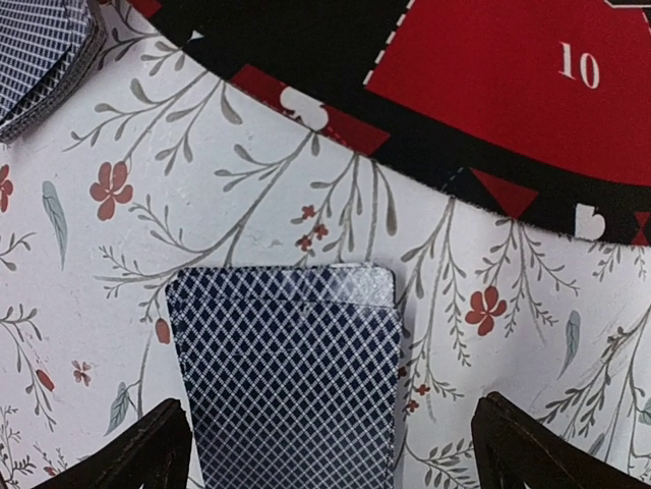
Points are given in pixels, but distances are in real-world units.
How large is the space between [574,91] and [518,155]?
0.115 feet

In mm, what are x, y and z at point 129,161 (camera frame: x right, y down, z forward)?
(-61, -25, 94)

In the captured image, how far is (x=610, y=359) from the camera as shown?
0.316 feet

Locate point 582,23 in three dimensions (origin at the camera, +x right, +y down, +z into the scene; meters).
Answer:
(0.092, -0.079, 0.084)

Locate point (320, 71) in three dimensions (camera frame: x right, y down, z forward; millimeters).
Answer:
(-2, -47, 89)

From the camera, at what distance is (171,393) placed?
10.0 centimetres

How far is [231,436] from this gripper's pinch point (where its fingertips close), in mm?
33

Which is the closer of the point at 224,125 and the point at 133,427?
the point at 133,427

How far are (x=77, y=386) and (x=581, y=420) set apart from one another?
0.20m

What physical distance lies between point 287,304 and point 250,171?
1.49 inches

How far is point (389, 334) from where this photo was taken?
0.297 ft

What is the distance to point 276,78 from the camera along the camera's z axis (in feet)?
0.29

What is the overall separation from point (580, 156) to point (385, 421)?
0.10 m

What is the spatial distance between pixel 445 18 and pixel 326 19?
3.6 centimetres

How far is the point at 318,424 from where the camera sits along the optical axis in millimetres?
96

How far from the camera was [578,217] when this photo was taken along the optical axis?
90 mm

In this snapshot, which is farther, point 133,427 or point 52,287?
point 52,287

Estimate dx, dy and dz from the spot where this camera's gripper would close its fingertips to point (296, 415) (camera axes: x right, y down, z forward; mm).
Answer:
(-11, 0, 3)

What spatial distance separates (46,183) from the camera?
9.5 centimetres

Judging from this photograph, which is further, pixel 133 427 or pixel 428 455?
pixel 428 455

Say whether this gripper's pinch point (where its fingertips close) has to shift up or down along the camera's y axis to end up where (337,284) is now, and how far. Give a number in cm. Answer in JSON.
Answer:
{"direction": "up", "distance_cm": 4.1}

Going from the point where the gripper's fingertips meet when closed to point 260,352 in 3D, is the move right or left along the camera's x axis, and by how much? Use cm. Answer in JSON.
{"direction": "left", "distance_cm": 2.0}

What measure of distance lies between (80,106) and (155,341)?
8.4cm

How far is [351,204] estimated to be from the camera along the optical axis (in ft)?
0.31

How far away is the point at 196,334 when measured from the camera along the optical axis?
0.299ft
